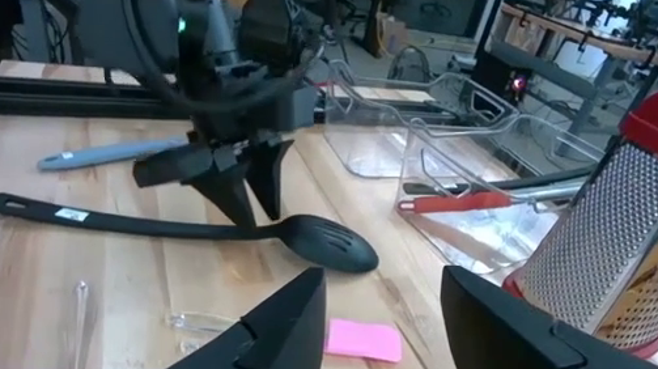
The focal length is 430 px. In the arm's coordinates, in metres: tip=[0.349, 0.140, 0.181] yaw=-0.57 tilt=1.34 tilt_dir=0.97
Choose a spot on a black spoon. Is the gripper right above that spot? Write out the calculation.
Black spoon: pixel (322, 240)
Where the gripper would land: below the picture
Error right in the picture ≈ -0.016 m
Error up in the picture ≈ 0.242 m
Picture right, in the arm's axes = (cos(yaw), sin(yaw)) = (cos(-0.57), sin(-0.57)) = (0.842, -0.540)
Picture up, in the arm's axes = (-sin(yaw), cos(yaw)) = (0.540, 0.842)
Move = error right * picture right + error up * picture up = -0.016 * (0.842, -0.540) + 0.242 * (0.540, 0.842) = (0.117, 0.212) m
Target = tip + move = (0.349, 0.140) + (0.117, 0.212) = (0.466, 0.352) m
Distance to move = sqrt(0.117^2 + 0.212^2) = 0.242 m
Lined up (within 0.02 m)? 0.242 >= 0.02, so no
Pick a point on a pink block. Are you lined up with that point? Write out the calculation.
Pink block: pixel (360, 340)
Where the gripper would land: below the picture
Error right in the picture ≈ 0.024 m
Error up in the picture ≈ 0.148 m
Picture right, in the arm's axes = (cos(yaw), sin(yaw)) = (cos(-0.57), sin(-0.57)) = (0.842, -0.540)
Picture up, in the arm's axes = (-sin(yaw), cos(yaw)) = (0.540, 0.842)
Move = error right * picture right + error up * picture up = 0.024 * (0.842, -0.540) + 0.148 * (0.540, 0.842) = (0.100, 0.112) m
Target = tip + move = (0.349, 0.140) + (0.100, 0.112) = (0.449, 0.252) m
Distance to move = sqrt(0.100^2 + 0.112^2) = 0.150 m
Lined up (within 0.02 m)? 0.150 >= 0.02, so no
